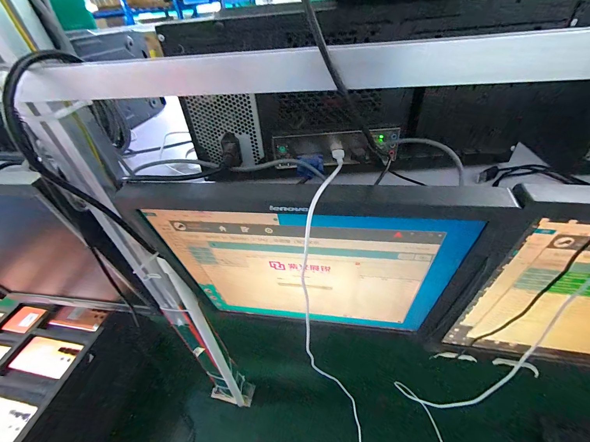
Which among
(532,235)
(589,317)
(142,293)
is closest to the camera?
(532,235)

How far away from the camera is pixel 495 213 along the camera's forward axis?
213 mm

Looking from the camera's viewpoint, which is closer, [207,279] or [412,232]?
[412,232]

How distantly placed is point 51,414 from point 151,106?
2.364 ft

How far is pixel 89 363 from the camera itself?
2.124 feet

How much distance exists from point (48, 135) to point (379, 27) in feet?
1.15

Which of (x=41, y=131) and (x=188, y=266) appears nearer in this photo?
(x=41, y=131)

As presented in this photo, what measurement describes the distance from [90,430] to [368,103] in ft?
2.95

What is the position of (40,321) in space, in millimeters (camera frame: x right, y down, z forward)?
(-712, 283, 740)

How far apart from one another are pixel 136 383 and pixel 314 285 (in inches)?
26.35

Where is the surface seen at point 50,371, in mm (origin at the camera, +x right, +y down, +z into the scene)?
(-583, 360, 632)

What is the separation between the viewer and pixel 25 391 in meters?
0.61

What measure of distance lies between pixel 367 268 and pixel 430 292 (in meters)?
0.09

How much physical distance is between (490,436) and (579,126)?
72.3 cm

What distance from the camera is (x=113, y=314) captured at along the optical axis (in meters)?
0.71

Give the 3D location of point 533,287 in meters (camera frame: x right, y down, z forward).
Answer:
(0.255, 0.071, 0.282)

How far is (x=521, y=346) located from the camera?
14.51 inches

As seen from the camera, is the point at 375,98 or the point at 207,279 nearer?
the point at 375,98

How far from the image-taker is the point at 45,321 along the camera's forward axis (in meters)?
0.74

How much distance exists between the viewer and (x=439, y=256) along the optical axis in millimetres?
269

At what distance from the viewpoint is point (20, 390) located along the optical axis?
616 mm

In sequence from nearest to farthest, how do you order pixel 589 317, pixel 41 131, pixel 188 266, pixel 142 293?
1. pixel 41 131
2. pixel 188 266
3. pixel 142 293
4. pixel 589 317

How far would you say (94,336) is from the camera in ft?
2.22
